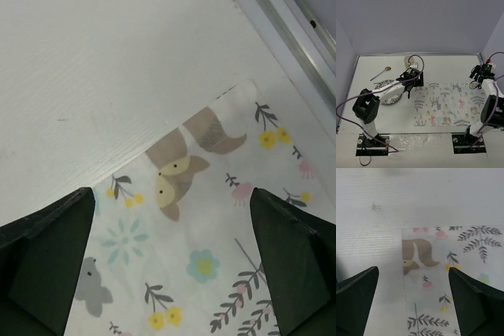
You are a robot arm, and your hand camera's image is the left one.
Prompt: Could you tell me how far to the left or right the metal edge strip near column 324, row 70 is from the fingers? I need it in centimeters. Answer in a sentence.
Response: Measured left/right from the fingertips, the metal edge strip near column 324, row 70 sits 12 cm to the right.

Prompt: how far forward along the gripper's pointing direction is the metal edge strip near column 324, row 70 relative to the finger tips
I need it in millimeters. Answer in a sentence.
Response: The gripper's remaining advance to be level with the metal edge strip near column 324, row 70 is 124 mm.

